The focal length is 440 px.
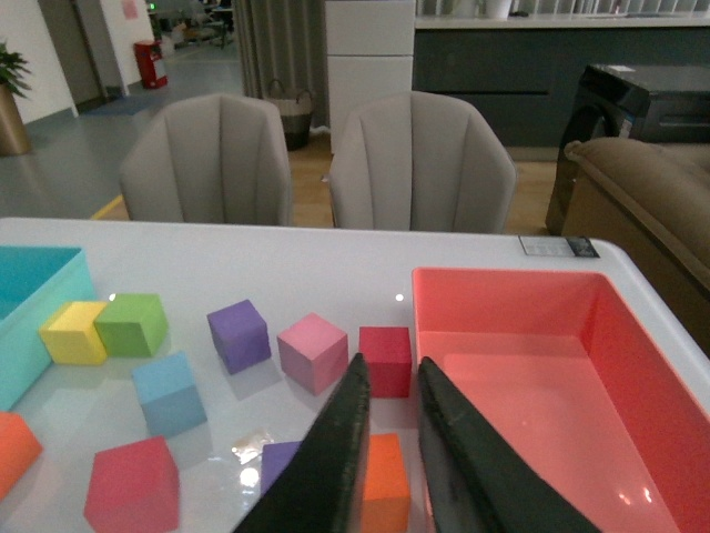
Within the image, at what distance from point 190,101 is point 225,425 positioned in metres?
0.88

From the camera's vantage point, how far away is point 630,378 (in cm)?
49.0

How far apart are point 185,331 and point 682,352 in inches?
27.35

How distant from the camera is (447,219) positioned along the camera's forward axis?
1.09 m

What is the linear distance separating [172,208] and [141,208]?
0.08m

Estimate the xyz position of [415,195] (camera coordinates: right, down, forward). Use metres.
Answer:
(0.144, -0.183, 1.065)

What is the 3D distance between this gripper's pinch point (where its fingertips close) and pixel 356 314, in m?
0.57

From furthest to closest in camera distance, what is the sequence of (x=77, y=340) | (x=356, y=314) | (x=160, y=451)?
(x=356, y=314) > (x=77, y=340) > (x=160, y=451)

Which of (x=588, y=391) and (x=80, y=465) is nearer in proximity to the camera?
(x=80, y=465)

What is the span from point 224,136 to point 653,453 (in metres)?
1.04

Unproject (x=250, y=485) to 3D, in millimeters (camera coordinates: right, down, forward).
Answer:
(-106, 216, 443)

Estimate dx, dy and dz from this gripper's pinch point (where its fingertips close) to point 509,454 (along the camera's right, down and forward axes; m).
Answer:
(0.017, 0.006, -0.031)

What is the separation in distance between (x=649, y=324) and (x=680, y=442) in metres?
0.29

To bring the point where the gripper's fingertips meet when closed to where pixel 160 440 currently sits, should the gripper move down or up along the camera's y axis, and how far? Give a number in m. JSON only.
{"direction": "down", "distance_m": 0.137}

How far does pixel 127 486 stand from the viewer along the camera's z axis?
1.243 ft

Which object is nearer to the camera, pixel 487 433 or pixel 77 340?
pixel 487 433

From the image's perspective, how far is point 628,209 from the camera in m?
1.30

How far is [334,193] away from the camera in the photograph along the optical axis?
974 millimetres

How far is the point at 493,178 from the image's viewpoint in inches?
39.83

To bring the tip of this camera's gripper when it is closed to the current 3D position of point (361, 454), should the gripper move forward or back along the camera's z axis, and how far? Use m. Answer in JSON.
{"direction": "back", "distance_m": 0.027}

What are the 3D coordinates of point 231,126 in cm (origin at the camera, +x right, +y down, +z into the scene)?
(-30.3, -35.6, 107.6)

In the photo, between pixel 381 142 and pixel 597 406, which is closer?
pixel 597 406

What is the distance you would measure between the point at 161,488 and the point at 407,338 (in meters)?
0.30

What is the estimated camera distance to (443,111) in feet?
3.33

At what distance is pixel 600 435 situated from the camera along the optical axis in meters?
0.48

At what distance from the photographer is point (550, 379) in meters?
0.55

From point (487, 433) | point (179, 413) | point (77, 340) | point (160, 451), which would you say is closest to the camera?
point (487, 433)
